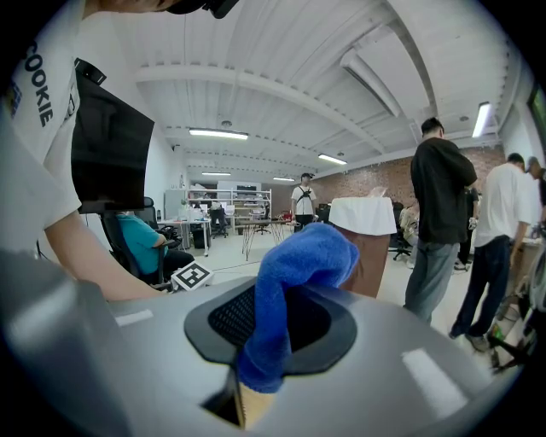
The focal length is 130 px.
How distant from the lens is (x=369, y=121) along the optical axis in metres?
2.089

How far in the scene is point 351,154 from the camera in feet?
12.377

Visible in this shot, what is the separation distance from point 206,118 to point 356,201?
10.300 feet

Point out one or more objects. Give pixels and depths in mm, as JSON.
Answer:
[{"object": "blue cloth", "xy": [293, 265], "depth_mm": 83}]

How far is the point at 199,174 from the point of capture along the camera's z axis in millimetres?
4615

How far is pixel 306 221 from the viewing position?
2.550 meters

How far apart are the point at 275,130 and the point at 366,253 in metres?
3.200

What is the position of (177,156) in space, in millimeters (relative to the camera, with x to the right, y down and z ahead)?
(-2858, -1738, 3087)

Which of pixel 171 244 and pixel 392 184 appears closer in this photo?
pixel 171 244

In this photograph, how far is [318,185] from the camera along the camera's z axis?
18.440 feet

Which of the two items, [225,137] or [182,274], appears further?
[225,137]

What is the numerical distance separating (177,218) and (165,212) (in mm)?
473

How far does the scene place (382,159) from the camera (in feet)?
10.306

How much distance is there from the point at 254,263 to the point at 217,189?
3761 mm

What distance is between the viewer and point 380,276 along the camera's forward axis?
2.247 ft

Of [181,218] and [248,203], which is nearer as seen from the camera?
[181,218]

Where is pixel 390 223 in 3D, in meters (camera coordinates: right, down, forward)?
(0.718, 0.049, 0.638)

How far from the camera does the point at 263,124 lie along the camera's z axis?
2580 mm
